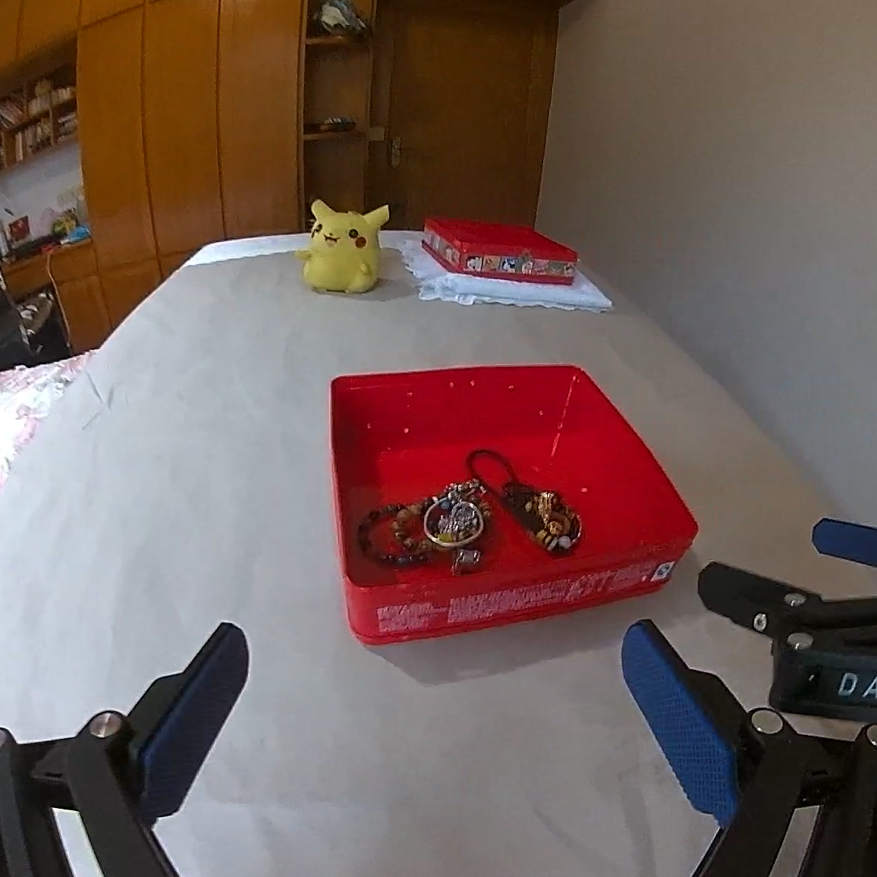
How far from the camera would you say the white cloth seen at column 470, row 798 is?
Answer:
The depth is 22.2 cm.
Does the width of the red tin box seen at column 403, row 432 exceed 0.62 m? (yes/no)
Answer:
no
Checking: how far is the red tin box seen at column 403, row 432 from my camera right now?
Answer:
It's roughly 44.9 cm from the lens.
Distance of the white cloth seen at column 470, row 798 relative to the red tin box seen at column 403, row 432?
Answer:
That's roughly 32.8 cm.
